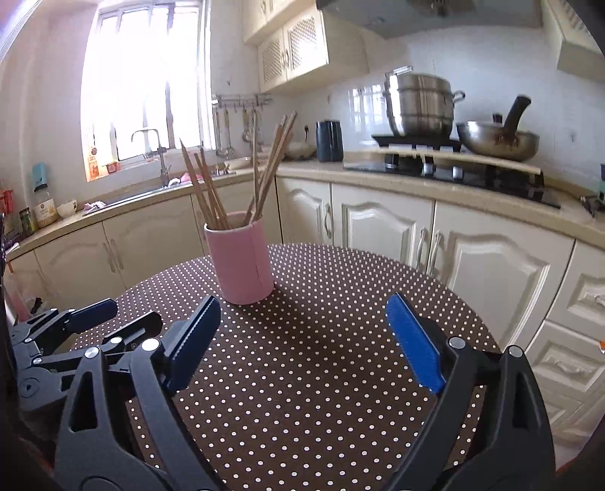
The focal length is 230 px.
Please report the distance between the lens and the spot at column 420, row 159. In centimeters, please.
Somewhere near 82.2 centimeters.
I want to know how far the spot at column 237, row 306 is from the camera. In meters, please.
Close to 0.307 meters.
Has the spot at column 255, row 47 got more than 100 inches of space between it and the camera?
No.
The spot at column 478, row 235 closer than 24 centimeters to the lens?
No.
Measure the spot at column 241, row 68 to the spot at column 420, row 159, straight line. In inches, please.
Straight line: 56.8 inches.
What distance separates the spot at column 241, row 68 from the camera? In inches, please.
Approximately 54.7 inches.
